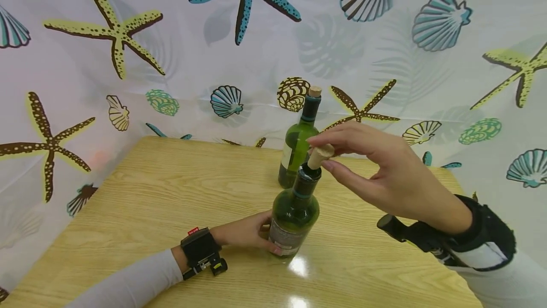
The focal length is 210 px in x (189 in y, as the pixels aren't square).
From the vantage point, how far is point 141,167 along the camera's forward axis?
1.980 ft

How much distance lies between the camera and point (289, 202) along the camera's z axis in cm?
31.6

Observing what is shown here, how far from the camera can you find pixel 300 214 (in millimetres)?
325

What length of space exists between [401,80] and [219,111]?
1.453 ft

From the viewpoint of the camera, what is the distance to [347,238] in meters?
0.494

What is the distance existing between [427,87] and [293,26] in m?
0.332

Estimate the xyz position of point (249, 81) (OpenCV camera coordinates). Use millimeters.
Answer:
(-54, -188, 504)

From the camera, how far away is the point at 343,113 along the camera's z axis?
1.755 feet

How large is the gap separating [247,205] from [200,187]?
0.141 metres

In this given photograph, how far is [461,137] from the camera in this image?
1.928 ft

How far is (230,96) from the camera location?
1.760 ft

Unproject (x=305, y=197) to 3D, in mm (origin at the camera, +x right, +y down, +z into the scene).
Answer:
(45, 67, 292)

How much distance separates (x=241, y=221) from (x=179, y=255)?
0.118 m

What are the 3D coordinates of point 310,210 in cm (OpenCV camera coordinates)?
(5.9, 9.6, 32.7)

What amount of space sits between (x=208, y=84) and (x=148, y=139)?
0.316 metres

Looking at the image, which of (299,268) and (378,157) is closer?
(378,157)

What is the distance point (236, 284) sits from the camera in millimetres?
417

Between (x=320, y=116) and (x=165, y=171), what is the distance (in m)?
0.457

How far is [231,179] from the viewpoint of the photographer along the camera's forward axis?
596mm

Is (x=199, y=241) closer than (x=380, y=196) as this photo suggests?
No
